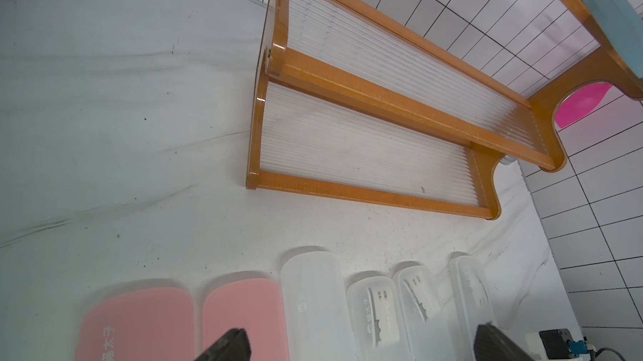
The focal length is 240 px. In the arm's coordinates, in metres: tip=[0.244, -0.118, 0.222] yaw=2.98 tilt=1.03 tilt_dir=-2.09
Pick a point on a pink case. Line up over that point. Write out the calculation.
Pink case: at (136, 335)
Where the gripper would land: (256, 329)
Gap right in the picture ≈ -0.097 m
Gap up in the picture ≈ -0.004 m
Picture right, in the arm's axes = (cos(yaw), sin(yaw)) = (cos(2.98), sin(2.98)) = (-0.987, 0.161)
Picture up, in the arm's axes = (-sin(yaw), cos(yaw)) = (-0.161, -0.987)
Move = gap right * picture right + gap up * picture up = -0.097 * (-0.987, 0.161) + (-0.004) * (-0.161, -0.987) = (0.096, -0.012) m
New position = tip + move = (0.244, -0.118) + (0.096, -0.012) = (0.340, -0.130) m
Distance to move = sqrt(0.096^2 + (-0.012)^2) = 0.097 m
Already lined up (within 0.02 m)? 0.097 >= 0.02, so no
